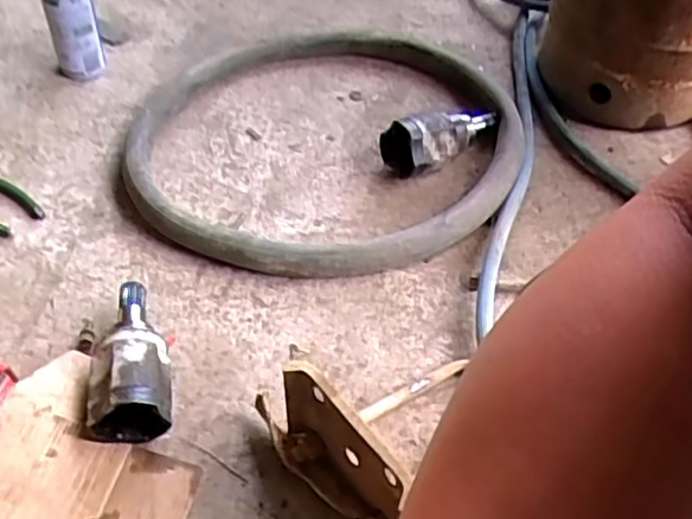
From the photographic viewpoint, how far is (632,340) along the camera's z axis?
0.724ft

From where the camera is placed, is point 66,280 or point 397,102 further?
point 397,102

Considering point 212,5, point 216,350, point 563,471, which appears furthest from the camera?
point 212,5

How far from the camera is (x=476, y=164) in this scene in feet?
2.974

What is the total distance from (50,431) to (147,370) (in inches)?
3.90

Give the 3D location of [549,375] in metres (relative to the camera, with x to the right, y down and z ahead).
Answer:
(0.064, 0.036, 0.226)

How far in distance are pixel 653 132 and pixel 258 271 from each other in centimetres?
53.9

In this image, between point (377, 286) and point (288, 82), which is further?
point (288, 82)

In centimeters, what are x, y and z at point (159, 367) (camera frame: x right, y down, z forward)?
(-17.1, 9.9, 65.6)

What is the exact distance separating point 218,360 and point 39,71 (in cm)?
55.0

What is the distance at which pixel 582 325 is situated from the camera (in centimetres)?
22.9

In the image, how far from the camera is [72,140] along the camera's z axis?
931 millimetres

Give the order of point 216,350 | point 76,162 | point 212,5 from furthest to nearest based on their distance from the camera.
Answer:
point 212,5
point 76,162
point 216,350

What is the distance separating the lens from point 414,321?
0.756 metres

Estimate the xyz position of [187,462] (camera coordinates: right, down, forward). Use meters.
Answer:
(-0.145, 0.186, 0.656)

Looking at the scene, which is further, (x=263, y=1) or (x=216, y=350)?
(x=263, y=1)

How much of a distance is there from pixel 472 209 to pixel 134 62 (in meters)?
0.545

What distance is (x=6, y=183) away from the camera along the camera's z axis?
0.865m

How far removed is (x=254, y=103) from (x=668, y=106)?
0.535 m

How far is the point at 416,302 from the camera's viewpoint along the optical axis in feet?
2.529

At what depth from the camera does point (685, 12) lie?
79.6cm

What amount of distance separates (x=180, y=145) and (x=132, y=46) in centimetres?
22.8

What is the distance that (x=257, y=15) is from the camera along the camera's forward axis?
1.106 meters
